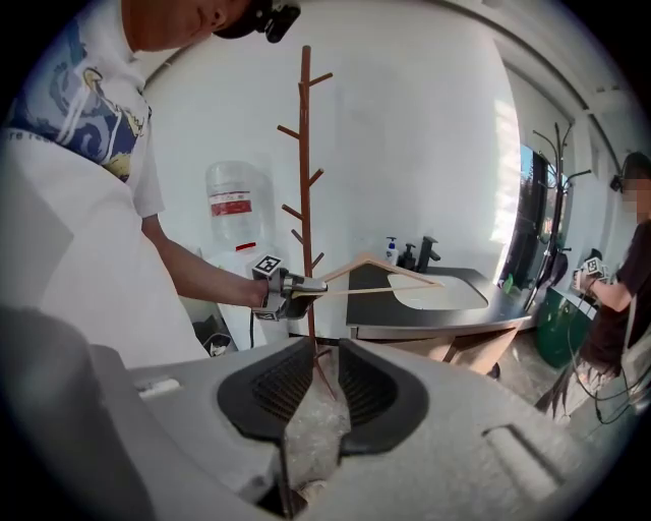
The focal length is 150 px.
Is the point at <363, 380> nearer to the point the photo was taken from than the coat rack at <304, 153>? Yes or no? Yes
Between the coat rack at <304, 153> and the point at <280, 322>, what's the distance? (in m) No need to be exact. 1.02
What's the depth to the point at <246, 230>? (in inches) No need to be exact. 28
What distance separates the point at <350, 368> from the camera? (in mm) 86
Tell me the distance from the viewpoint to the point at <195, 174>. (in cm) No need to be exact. 77
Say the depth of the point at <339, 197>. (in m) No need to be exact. 0.75
